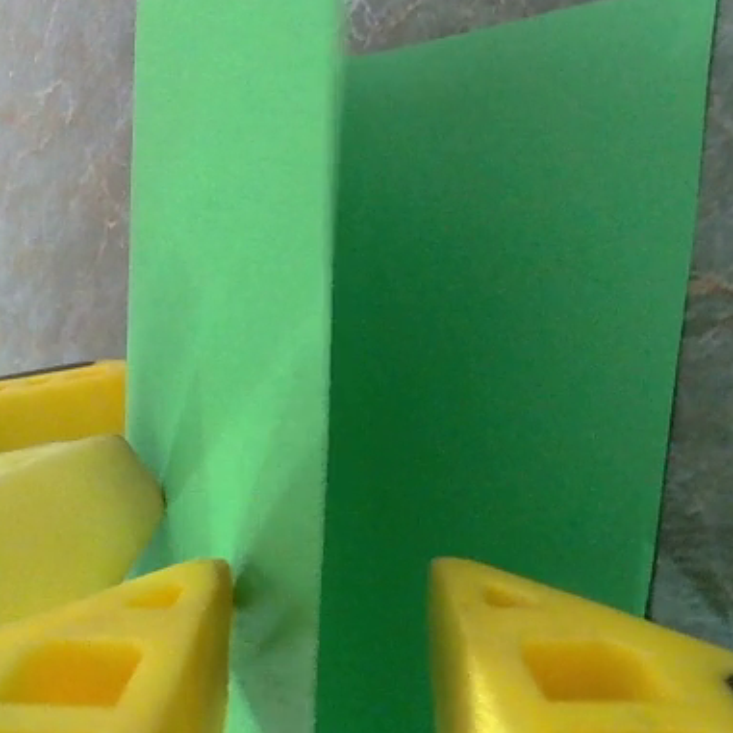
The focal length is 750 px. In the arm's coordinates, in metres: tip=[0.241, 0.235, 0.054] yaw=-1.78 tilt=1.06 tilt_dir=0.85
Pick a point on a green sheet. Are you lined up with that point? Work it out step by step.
Green sheet: pixel (481, 299)
Going straight down, the gripper lands at: (332, 594)
Gap right in the image ≈ -0.010 m (as if seen from straight overhead; perspective puts the point's pixel right of the landing spot)
Gap up in the image ≈ 0.037 m
Image right, in the arm's axes = (cos(yaw), sin(yaw)) = (cos(-1.78), sin(-1.78)) = (-0.208, -0.978)
Image up, in the arm's axes = (-sin(yaw), cos(yaw)) = (0.978, -0.208)
Move = gap right × image right + gap up × image up = -0.010 × (-0.208, -0.978) + 0.037 × (0.978, -0.208) = (0.038, 0.002) m
Goal = tip + move = (0.241, 0.235) + (0.038, 0.002) = (0.279, 0.237) m
Distance to move = √(0.038² + 0.002²) = 0.038 m
Lined up (within 0.02 m)? 0.038 ≥ 0.02, so no
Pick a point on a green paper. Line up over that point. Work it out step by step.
Green paper: pixel (229, 476)
Going straight down, the gripper lands at: (332, 594)
Gap right in the image ≈ -0.013 m
Gap up in the image ≈ 0.014 m
Image right, in the arm's axes = (cos(yaw), sin(yaw)) = (cos(-1.78), sin(-1.78)) = (-0.208, -0.978)
Image up, in the arm's axes = (-sin(yaw), cos(yaw)) = (0.978, -0.208)
Move = gap right × image right + gap up × image up = -0.013 × (-0.208, -0.978) + 0.014 × (0.978, -0.208) = (0.016, 0.010) m
Goal = tip + move = (0.241, 0.235) + (0.016, 0.010) = (0.257, 0.245) m
Distance to move = √(0.016² + 0.010²) = 0.019 m
Lined up before moving (within 0.02 m)? 0.019 < 0.02, so yes
